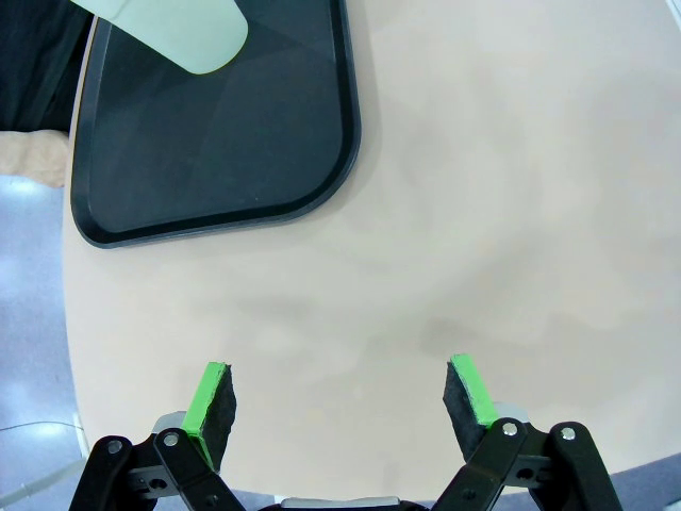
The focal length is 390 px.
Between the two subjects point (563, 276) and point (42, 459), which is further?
point (42, 459)

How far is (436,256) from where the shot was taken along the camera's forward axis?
23.4 centimetres

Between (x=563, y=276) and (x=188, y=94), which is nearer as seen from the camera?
(x=563, y=276)

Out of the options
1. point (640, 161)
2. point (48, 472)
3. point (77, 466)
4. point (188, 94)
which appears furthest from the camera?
point (48, 472)

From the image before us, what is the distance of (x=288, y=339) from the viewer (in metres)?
0.253

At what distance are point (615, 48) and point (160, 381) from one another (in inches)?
17.49

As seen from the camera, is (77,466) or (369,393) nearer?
(369,393)

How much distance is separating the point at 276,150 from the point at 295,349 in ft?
0.447

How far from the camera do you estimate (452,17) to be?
235 mm

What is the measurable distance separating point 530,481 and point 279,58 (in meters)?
0.293

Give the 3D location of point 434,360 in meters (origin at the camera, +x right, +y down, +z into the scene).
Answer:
(0.059, 0.062, 0.232)

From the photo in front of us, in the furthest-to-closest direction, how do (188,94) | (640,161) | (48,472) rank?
(48,472), (188,94), (640,161)

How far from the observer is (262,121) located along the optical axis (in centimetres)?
26.0

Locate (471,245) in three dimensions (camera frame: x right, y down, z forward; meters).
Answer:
(0.082, -0.010, 0.229)

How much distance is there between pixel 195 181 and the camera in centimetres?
27.0

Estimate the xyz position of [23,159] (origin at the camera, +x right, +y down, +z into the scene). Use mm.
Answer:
(-414, -135, 370)

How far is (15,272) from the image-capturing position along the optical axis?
59.82 inches

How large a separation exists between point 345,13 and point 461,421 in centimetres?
27.4

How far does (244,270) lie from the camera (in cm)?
26.2

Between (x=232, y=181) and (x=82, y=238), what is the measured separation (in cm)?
16.8

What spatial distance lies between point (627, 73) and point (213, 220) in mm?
328

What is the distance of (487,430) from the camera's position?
8.9 centimetres

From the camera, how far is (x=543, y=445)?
85mm
